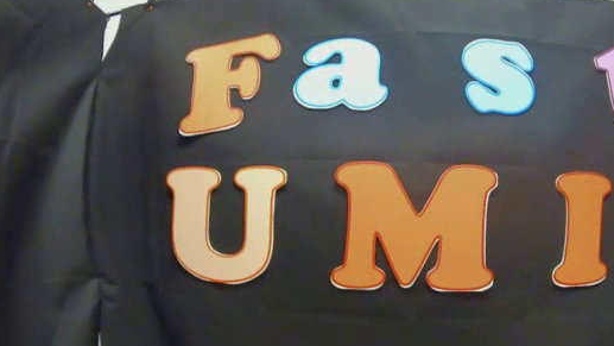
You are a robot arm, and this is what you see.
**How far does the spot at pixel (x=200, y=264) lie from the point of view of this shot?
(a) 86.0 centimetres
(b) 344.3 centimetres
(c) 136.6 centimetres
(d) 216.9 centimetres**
a

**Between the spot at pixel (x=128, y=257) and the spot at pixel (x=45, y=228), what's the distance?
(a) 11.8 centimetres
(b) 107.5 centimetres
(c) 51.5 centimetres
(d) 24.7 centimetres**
d

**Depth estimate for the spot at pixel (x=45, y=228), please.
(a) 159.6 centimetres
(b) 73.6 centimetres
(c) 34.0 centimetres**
b

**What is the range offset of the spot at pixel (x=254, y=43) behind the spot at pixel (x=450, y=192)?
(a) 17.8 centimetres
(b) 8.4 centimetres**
a

